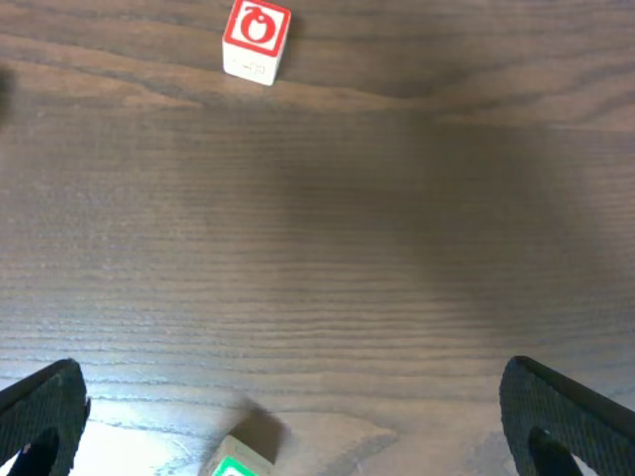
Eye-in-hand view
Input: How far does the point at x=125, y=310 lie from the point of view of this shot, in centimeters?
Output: 21.5
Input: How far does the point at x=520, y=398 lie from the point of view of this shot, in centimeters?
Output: 8.8
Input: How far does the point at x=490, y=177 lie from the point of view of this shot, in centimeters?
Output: 26.5
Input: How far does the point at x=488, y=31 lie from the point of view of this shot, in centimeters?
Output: 28.0
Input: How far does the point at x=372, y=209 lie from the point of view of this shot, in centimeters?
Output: 24.8
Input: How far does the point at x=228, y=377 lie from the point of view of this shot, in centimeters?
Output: 22.1
